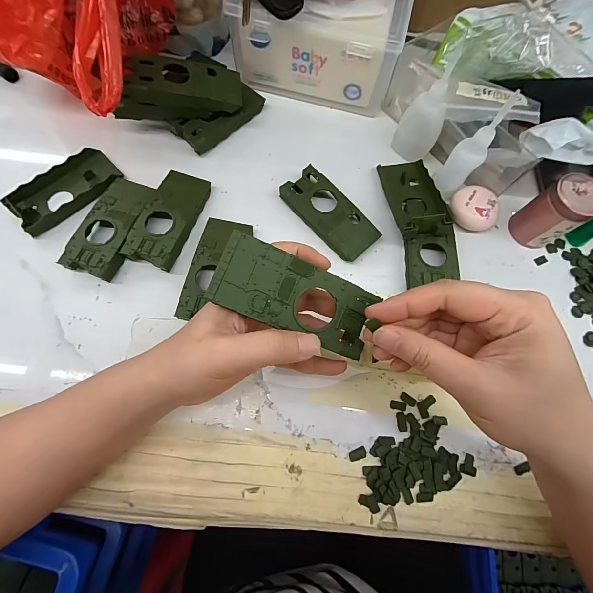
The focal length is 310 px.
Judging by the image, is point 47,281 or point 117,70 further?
point 47,281

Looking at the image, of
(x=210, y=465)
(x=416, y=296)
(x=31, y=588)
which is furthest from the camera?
(x=31, y=588)

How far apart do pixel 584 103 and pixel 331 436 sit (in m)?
0.342

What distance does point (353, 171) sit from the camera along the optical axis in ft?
1.165

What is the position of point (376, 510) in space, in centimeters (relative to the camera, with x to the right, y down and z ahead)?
(6.3, 17.0, 24.9)

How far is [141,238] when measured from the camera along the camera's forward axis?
293mm

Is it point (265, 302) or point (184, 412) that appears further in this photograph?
point (184, 412)

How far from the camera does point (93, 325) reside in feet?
0.939

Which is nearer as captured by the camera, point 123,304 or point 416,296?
point 416,296

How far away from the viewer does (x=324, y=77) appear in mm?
348

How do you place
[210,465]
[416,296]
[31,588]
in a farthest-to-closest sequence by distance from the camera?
[31,588], [210,465], [416,296]

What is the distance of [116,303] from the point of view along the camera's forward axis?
0.968ft

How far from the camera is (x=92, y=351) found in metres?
0.280

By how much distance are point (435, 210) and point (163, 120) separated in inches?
11.70

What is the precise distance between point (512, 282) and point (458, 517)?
0.221 metres

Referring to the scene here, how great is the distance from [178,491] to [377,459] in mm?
161

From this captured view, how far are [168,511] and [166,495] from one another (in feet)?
0.040

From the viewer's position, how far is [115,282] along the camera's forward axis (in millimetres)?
298

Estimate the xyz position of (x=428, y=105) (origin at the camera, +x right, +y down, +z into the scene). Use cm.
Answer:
(12.6, -18.3, 30.1)

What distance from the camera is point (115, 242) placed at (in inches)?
11.49

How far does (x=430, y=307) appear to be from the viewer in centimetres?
16.8

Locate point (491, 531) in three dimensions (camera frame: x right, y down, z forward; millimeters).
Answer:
(155, 187, 249)

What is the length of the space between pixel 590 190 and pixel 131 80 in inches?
17.11
